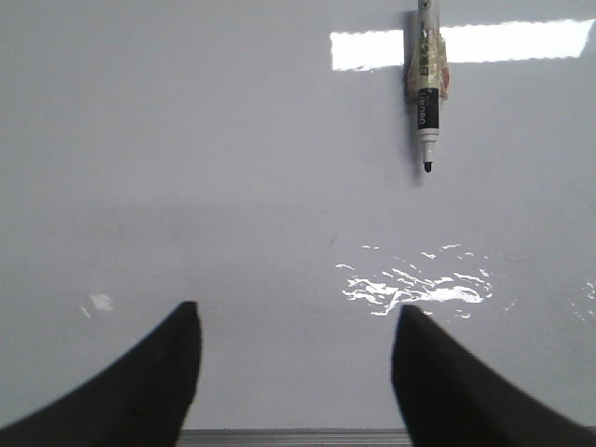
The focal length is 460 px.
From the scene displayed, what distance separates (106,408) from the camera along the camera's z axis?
0.069 metres

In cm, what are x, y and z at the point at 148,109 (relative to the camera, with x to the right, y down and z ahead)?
(-10.9, -6.9, 33.4)

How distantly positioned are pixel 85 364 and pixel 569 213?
1.155ft

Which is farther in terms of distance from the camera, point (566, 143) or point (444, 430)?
point (566, 143)

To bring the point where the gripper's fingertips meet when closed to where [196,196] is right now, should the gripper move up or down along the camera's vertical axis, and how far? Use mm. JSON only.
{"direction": "up", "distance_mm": 39}

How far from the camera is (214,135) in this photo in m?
0.332

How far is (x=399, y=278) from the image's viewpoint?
32.2 cm

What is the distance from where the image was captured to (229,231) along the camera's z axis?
12.81 inches

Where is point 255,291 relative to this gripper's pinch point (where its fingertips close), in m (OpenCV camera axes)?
(-0.030, 0.028, 0.205)

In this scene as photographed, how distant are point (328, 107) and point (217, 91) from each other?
8.1cm

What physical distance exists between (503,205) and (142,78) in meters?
0.275

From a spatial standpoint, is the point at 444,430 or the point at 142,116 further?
the point at 142,116

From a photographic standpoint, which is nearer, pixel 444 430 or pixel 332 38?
pixel 444 430

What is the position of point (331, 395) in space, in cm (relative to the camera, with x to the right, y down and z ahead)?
(2.3, 13.0, 31.5)

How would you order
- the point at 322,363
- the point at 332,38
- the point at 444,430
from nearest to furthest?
the point at 444,430 < the point at 322,363 < the point at 332,38

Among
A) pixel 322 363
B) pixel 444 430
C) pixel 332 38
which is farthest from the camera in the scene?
pixel 332 38

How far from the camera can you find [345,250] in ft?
1.063

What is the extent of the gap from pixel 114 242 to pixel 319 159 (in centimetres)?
15.7

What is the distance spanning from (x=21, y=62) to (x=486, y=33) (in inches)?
13.37

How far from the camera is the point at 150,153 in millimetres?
330

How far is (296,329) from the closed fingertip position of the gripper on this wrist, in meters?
0.209

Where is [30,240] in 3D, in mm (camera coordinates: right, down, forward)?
(-188, 25, 324)

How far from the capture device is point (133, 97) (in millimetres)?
334

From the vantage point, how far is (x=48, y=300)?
320 millimetres

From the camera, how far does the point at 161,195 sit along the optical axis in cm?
32.8

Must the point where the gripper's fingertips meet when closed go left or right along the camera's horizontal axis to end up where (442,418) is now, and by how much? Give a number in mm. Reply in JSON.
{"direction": "right", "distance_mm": 26}

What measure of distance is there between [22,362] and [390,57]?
33.5 cm
